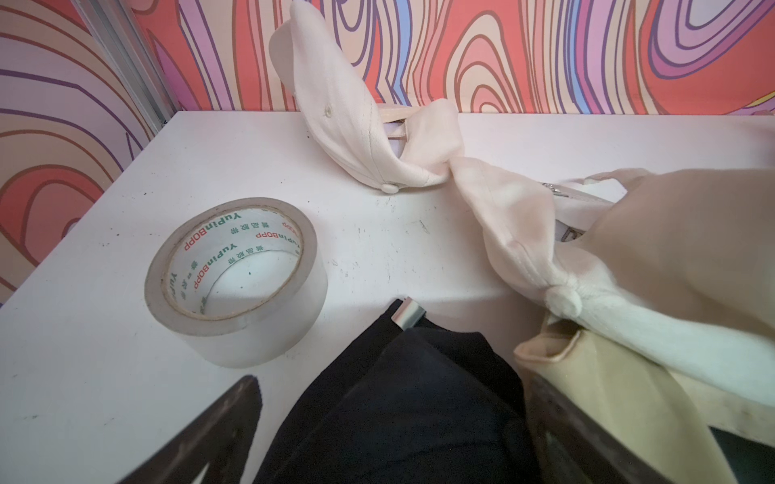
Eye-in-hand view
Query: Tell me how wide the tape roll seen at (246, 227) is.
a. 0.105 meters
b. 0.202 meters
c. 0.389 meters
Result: a
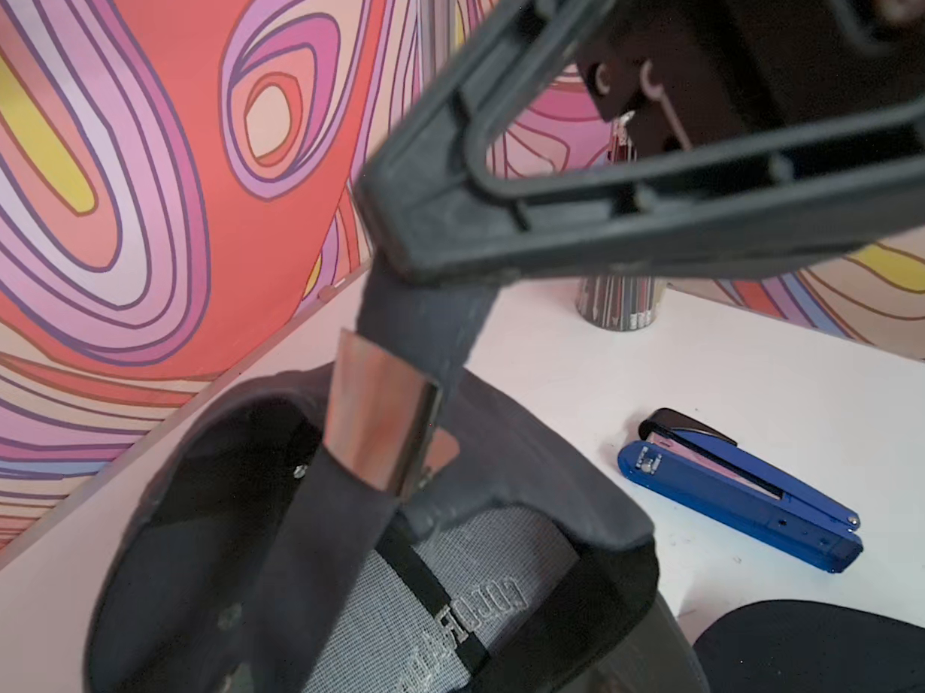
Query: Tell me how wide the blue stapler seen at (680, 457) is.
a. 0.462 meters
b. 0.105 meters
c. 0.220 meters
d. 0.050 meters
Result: d
